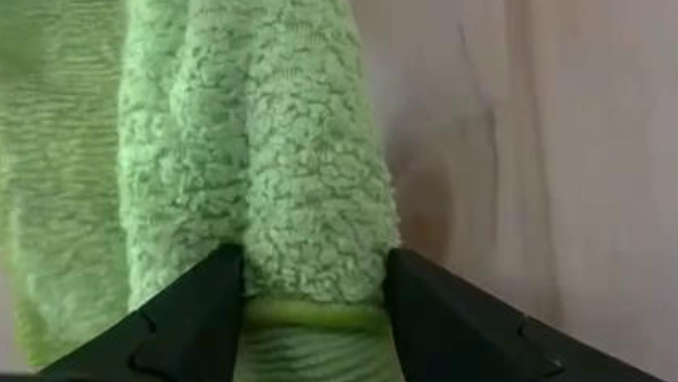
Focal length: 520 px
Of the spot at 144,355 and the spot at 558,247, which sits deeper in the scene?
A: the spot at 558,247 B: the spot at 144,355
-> A
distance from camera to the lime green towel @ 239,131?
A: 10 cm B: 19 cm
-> A
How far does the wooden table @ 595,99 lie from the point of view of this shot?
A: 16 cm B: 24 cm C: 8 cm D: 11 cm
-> D
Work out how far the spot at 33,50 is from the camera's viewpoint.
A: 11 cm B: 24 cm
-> A
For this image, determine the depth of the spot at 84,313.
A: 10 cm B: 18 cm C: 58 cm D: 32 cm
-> A
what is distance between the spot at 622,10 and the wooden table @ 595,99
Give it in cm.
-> 2 cm
